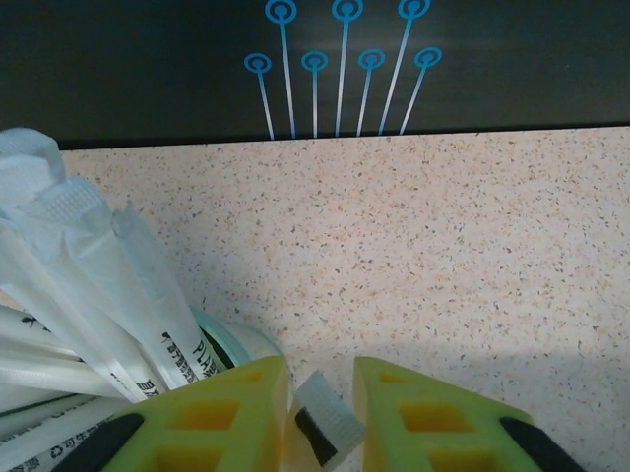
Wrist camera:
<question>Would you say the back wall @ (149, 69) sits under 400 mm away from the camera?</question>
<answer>yep</answer>
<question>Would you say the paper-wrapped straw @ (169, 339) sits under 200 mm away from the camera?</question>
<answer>yep</answer>
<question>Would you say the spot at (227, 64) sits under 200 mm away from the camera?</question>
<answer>nope</answer>
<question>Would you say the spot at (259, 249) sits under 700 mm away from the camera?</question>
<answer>yep</answer>
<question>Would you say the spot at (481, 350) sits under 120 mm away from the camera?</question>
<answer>nope</answer>
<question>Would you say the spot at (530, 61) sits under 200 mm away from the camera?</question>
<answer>nope</answer>
